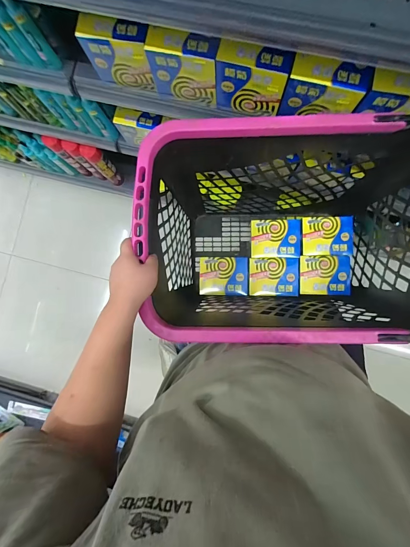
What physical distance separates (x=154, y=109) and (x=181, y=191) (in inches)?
9.52

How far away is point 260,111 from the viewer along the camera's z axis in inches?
23.23

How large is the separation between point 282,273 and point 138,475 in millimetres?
631

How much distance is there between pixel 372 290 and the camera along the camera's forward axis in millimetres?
691

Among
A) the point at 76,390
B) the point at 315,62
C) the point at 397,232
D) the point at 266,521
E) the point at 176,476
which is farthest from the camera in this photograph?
the point at 397,232

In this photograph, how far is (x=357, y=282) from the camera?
76.0cm

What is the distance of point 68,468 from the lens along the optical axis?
26.4 centimetres

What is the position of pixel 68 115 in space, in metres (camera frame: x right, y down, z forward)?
(-0.417, -0.481, 0.844)

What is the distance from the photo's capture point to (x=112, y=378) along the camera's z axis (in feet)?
1.22

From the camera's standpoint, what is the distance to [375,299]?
0.68 m

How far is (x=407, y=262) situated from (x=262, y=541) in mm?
602

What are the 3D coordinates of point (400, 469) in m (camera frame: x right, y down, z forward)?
(0.144, 0.144, 0.203)

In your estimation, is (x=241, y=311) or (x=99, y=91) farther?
(x=99, y=91)

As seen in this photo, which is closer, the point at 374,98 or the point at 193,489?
the point at 193,489

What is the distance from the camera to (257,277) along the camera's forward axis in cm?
76.2

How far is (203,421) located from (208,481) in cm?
6.3

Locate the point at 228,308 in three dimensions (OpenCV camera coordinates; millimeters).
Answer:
(54, 81, 649)

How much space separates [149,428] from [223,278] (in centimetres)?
53.9

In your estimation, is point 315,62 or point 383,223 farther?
point 383,223

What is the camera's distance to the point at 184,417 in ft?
0.84

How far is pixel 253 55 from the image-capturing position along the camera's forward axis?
47.5 cm

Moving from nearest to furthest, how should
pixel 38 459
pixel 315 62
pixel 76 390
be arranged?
1. pixel 38 459
2. pixel 76 390
3. pixel 315 62

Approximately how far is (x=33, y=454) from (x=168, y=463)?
15.5 cm
